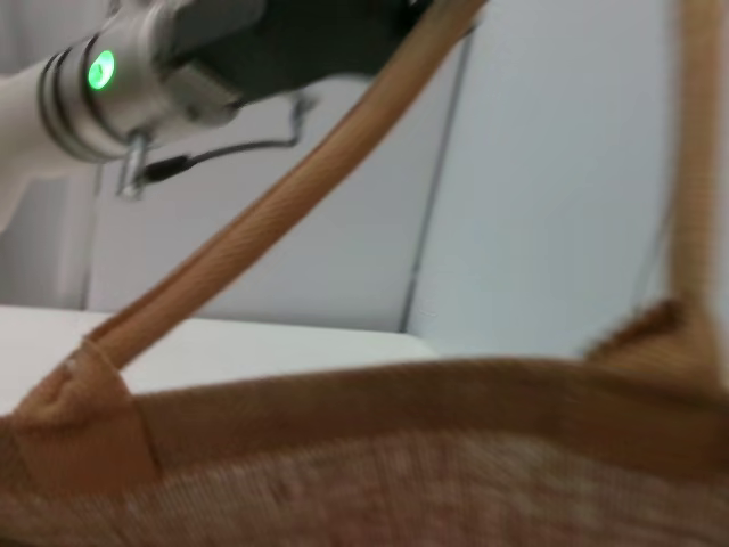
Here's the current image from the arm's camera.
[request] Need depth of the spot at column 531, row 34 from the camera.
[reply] 71.9 cm.
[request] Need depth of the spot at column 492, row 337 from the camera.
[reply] 72.6 cm.
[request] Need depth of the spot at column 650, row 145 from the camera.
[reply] 54.9 cm.
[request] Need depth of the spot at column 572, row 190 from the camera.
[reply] 63.2 cm.
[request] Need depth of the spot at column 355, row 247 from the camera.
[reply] 86.7 cm.
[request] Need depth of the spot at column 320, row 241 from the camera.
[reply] 84.4 cm.
